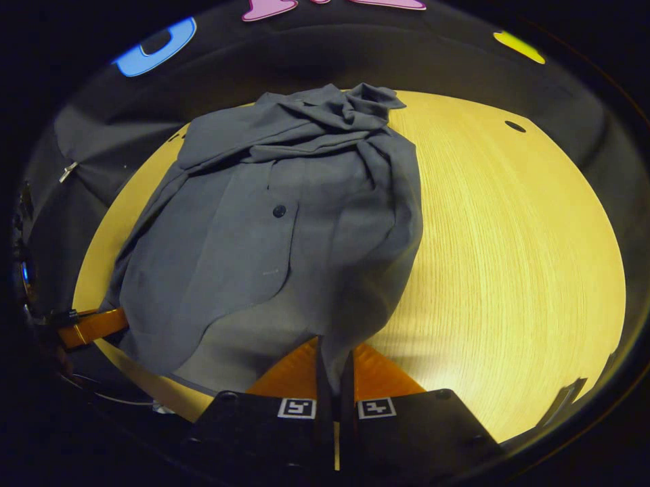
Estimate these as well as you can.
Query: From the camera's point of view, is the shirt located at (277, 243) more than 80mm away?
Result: yes
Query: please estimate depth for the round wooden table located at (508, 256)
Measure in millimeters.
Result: roughly 154mm
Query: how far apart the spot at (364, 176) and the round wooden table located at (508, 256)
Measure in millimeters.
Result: roughly 178mm
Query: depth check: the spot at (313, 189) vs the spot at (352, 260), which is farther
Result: the spot at (313, 189)
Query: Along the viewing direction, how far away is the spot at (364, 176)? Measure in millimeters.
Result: roughly 223mm
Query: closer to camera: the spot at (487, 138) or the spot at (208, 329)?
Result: the spot at (208, 329)
